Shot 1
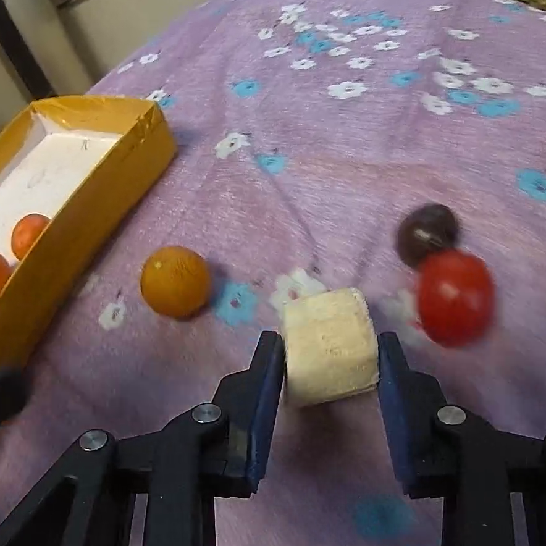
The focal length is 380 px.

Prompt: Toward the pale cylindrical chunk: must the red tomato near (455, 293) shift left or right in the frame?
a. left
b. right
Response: a

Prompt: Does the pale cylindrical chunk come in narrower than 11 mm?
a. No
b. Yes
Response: a

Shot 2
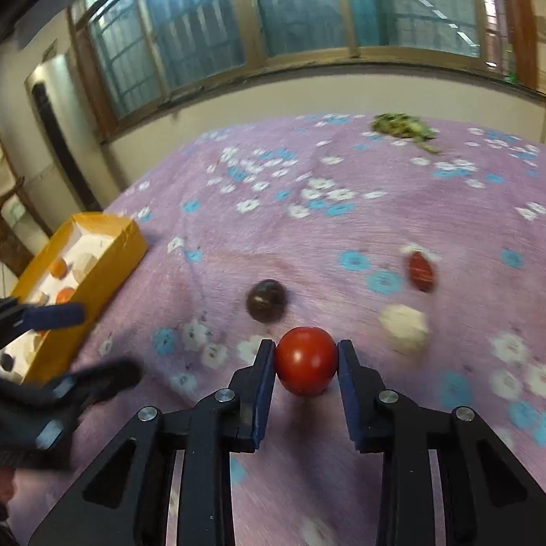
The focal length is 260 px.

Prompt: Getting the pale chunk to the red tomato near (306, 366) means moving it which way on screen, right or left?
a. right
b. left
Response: b

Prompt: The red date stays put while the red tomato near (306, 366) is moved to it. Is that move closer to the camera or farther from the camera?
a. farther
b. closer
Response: a

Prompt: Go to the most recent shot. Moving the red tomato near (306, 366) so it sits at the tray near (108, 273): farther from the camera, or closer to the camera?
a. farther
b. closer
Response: a

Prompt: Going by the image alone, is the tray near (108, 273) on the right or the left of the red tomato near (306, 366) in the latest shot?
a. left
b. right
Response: a

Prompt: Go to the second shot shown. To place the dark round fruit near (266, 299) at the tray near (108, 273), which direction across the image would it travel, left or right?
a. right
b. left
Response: b

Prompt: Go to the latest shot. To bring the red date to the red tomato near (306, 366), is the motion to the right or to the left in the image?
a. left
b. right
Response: a

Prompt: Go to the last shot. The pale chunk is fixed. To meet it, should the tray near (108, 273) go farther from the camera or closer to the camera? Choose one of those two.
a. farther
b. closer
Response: b

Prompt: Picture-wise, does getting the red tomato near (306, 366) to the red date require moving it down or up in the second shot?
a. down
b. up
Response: b

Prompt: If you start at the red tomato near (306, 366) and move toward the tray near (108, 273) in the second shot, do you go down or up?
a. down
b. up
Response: b

